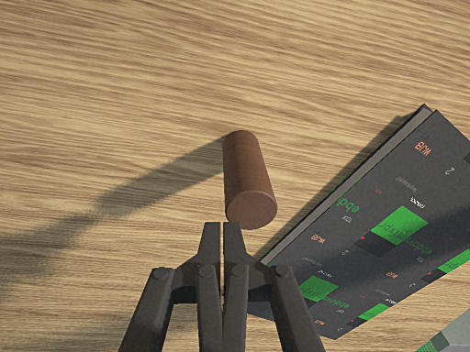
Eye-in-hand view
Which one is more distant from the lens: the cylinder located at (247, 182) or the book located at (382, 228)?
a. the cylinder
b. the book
b
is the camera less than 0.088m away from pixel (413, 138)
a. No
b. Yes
a
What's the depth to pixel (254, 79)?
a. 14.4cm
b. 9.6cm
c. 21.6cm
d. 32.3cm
a
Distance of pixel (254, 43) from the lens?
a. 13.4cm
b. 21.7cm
a
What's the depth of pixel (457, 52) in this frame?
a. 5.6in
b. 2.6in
a
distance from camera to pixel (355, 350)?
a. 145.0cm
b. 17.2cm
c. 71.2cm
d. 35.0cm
d
